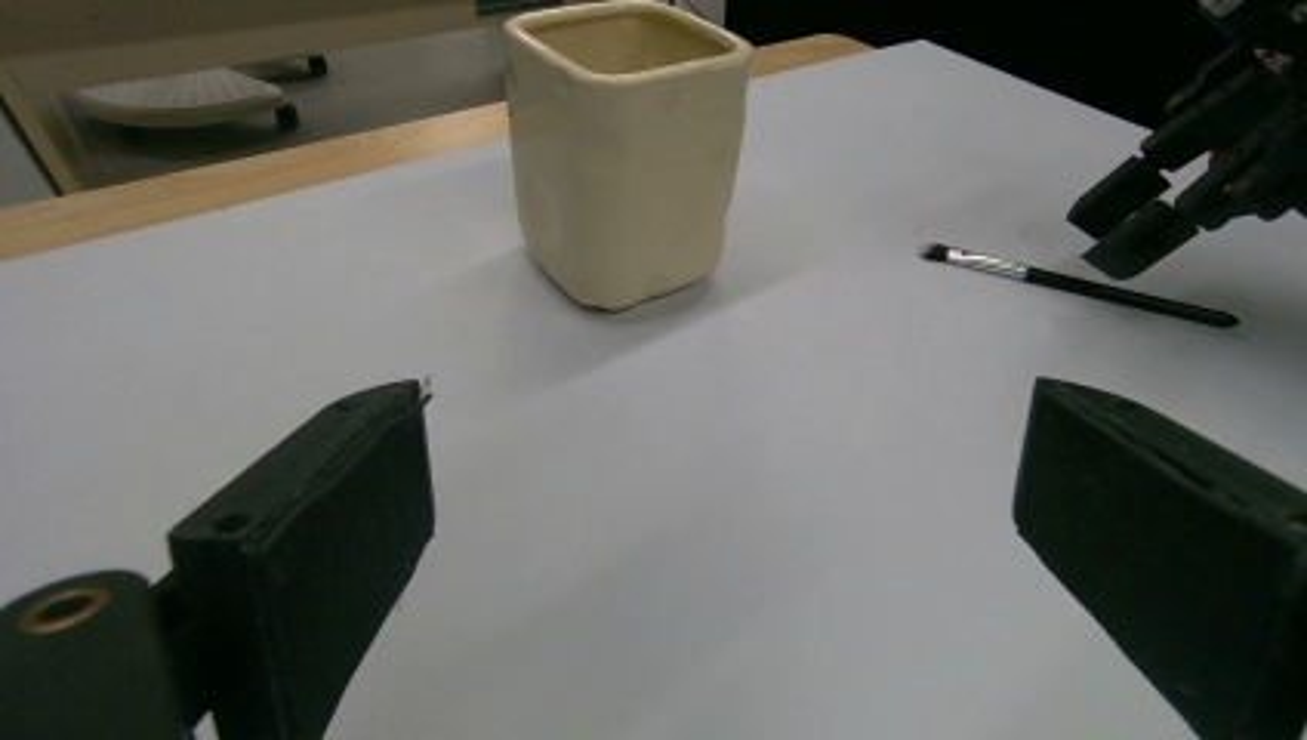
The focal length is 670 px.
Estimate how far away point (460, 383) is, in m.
0.267
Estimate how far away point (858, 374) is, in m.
0.287
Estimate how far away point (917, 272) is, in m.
0.345
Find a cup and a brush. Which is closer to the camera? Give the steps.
Cup: pixel (627, 152), depth ≈ 24.4 cm
Brush: pixel (1080, 288), depth ≈ 34.1 cm
Comparison: 24.4 < 34.1
Answer: cup
